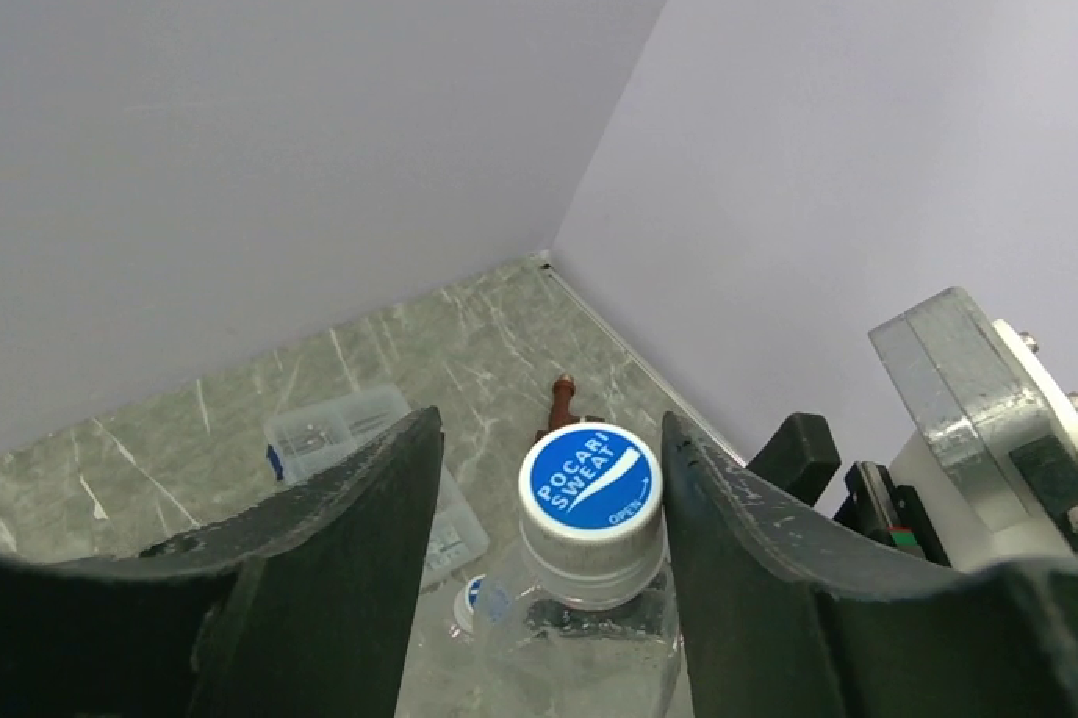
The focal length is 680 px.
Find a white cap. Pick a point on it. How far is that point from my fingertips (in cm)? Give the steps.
Where the fingertips would meet: pixel (550, 426), depth ≈ 14.9 cm
White cap: pixel (592, 479), depth ≈ 13.6 cm
Forward = object depth - fingertip depth = 13.6 - 14.9 = -1.3 cm
Right of the fingertips ≈ 0.9 cm
Down from the fingertips ≈ 0.9 cm
Total distance = √(forward² + right² + down²) = √((-1.3)² + 0.9² + 0.9²) = 1.8 cm
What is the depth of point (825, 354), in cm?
81.1
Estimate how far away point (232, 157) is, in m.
0.52
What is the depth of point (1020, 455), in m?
0.13
